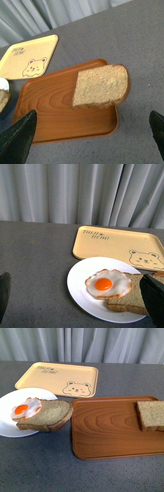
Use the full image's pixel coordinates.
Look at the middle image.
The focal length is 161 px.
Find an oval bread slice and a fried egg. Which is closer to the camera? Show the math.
Oval bread slice: pixel (134, 297), depth ≈ 33.8 cm
Fried egg: pixel (108, 284), depth ≈ 38.7 cm
Comparison: 33.8 < 38.7
Answer: oval bread slice
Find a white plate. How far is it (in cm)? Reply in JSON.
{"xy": [82, 288], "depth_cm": 40.0}
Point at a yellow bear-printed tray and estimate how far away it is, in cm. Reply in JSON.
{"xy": [120, 246], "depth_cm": 58.0}
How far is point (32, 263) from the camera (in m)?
0.495
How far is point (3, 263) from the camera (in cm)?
49.4
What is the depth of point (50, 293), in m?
0.397
